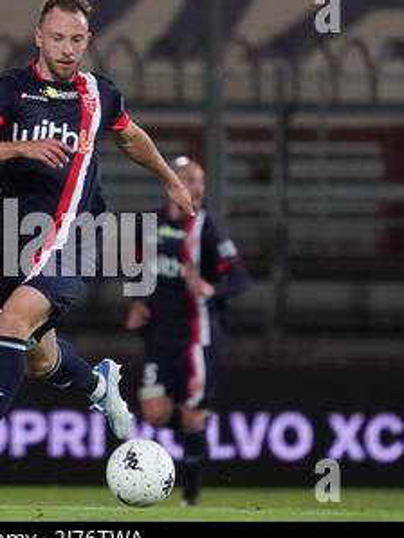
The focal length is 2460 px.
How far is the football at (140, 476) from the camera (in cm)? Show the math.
Opposite edges: (105, 472), (175, 472)
Actual span ≈ 29.3 cm
Span in pixels = 175 − 105 = 70 px
Depth = focal length × actual span / span in pixels = 2460 × 29.3 / 70 = 1029.7 cm
